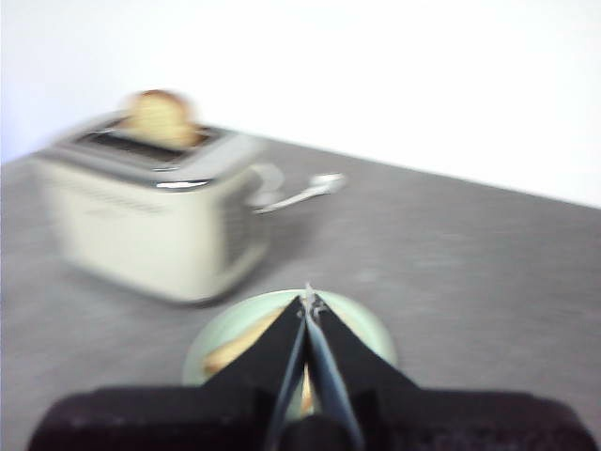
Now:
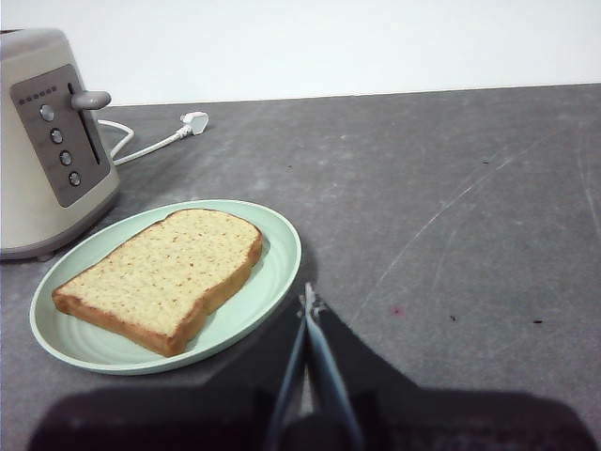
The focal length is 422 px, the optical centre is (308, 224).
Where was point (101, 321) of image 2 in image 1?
hidden
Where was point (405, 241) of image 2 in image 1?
[478, 384]
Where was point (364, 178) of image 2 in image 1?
[458, 296]
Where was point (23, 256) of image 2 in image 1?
[188, 301]
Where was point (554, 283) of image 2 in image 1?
out of view
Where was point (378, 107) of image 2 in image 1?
[490, 205]
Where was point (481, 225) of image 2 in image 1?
[548, 388]
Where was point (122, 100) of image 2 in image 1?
[265, 136]
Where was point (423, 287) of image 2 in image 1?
hidden
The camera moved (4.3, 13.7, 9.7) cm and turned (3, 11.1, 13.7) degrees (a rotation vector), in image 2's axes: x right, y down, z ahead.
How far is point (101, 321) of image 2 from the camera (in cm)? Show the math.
Same point in image 1: hidden, so can't triangulate
Depth by eye: about 29.7 cm
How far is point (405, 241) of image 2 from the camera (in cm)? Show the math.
Same point in image 1: (478, 384)
Lens distortion: small
With the camera's turn undone = (478, 384) rotated by (-3, -11.1, -13.7) degrees = (425, 365)
Shift in y = 365 - 241 = 124 px
Pixels from centre = 365 - 224 = 141 px
Depth = (focal length * move down - pixels from centre * move ahead) / shift = (422 * 13.7 - 141 * 9.7) / 124 = (5781.4 - 1367.7) / 124 = 4413.7 / 124 = 35.6 cm
